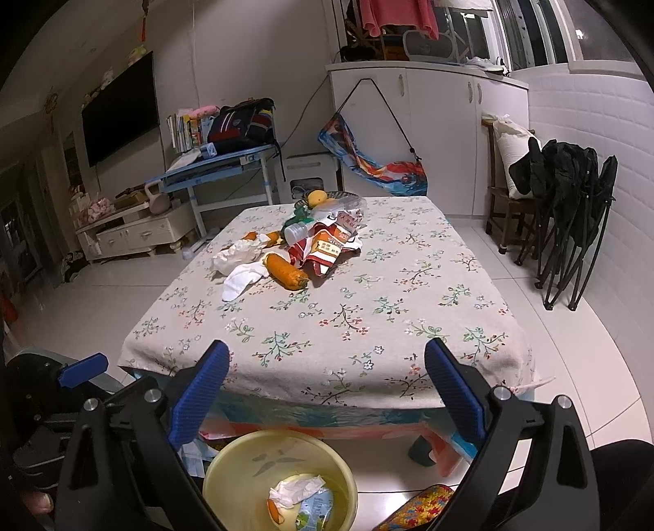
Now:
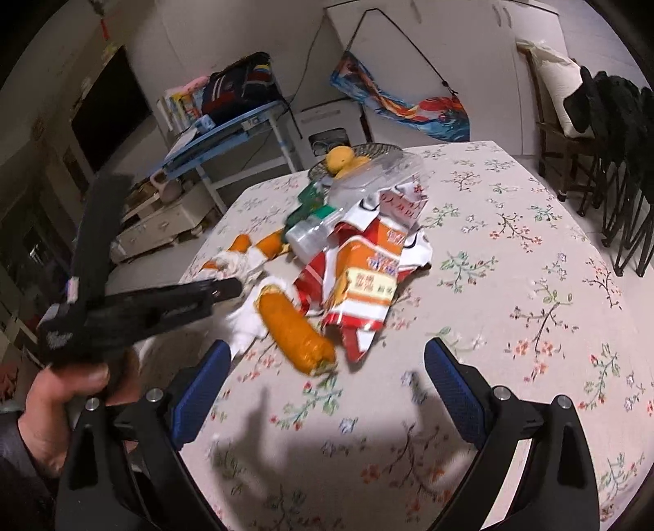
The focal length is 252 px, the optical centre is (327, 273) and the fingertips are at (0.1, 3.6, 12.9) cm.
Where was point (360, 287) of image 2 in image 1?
[323, 248]
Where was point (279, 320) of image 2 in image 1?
[278, 264]
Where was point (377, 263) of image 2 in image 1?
[332, 241]
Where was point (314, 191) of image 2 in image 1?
[303, 210]
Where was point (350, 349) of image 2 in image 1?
[316, 272]
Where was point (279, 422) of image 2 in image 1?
[275, 308]
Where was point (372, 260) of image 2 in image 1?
[330, 239]
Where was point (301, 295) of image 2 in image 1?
[291, 256]
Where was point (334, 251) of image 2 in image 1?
[311, 237]
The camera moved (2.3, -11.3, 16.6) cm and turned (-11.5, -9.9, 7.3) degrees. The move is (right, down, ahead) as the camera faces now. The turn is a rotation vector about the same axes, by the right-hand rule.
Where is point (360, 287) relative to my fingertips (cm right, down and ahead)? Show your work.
In image 1: (323, 248)
Lens distortion: small
With the camera's turn undone = (323, 248) rotated by (11.5, 9.9, -7.3) degrees = (361, 192)
Parallax in y = 192 - 287 = -95 px
Pixels from centre = 192 - 273 = -81 px
Depth = (focal length × move down - pixels from centre × move ahead) / parallax = (252 × (-11.3) - (-81) × 16.6) / (-95) = (-2847.6 - (-1344.6)) / (-95) = -1503 / (-95) = 15.8 cm
Right of the camera = (x - centre x) × depth / focal length = (360 - 327) × 15.8 / 252 = 2.1 cm
Down from the camera = (y - centre y) × depth / focal length = (287 - 273) × 15.8 / 252 = 0.9 cm
Offset = (right, down, depth) - fingertips = (2.1, 0.9, 15.8) - (0.1, 3.6, 12.9) = (2.0, -2.7, 2.9) cm
Between the fingers? no
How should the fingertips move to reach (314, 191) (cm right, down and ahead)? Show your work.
In image 1: (303, 210)
Lens distortion: small
With the camera's turn undone = (303, 210) rotated by (11.5, 9.9, -7.3) degrees = (335, 154)
Parallax in y = 154 - 191 = -37 px
Pixels from centre = 154 - 273 = -119 px
Depth = (focal length × move down - pixels from centre × move ahead) / parallax = (252 × (-11.3) - (-119) × 16.6) / (-37) = (-2847.6 - (-1975.4)) / (-37) = -872.2 / (-37) = 23.6 cm
Right of the camera ≈ -1.2 cm
Down from the camera ≈ -8.0 cm
Offset = (right, down, depth) - fingertips = (-1.2, -8.0, 23.6) - (0.1, 3.6, 12.9) = (-1.3, -11.6, 10.7) cm
Between the fingers? no
